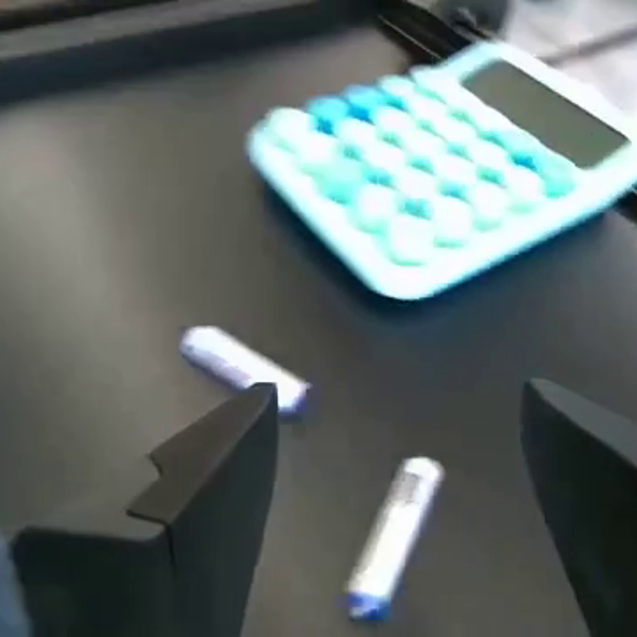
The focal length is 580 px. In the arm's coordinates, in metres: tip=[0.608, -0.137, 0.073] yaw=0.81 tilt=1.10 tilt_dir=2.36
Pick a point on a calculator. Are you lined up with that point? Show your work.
Calculator: at (446, 163)
Going straight down, the gripper lands at: (372, 549)
Gap right in the image ≈ 0.034 m
Gap up in the image ≈ 0.155 m
Image right, in the arm's axes = (cos(yaw), sin(yaw)) = (cos(0.81), sin(0.81)) = (0.689, 0.724)
Image up, in the arm's axes = (-sin(yaw), cos(yaw)) = (-0.724, 0.689)
Move = gap right × image right + gap up × image up = 0.034 × (0.689, 0.724) + 0.155 × (-0.724, 0.689) = (-0.089, 0.131) m
Goal = tip + move = (0.608, -0.137) + (-0.089, 0.131) = (0.519, -0.006) m
Length of the move = √((-0.089)² + 0.131²) = 0.158 m
Lined up (within 0.02 m)? 0.158 ≥ 0.02, so no
